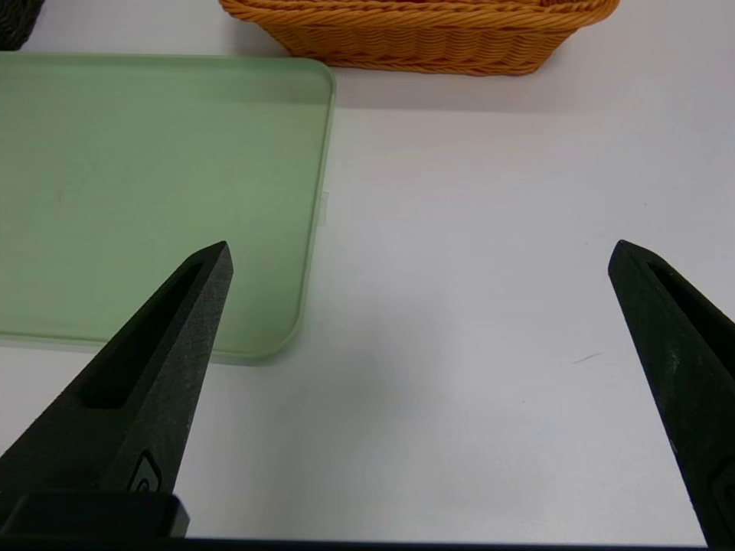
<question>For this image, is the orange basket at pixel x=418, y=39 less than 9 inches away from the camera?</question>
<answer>no</answer>
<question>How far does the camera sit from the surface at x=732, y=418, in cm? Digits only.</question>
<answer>7.4</answer>
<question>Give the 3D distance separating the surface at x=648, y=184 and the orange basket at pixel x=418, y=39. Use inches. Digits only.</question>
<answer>8.4</answer>
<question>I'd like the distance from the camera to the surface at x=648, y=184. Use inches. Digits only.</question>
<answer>15.1</answer>
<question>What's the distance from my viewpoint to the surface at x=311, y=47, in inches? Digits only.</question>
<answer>16.7</answer>
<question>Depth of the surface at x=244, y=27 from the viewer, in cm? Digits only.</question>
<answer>47.8</answer>
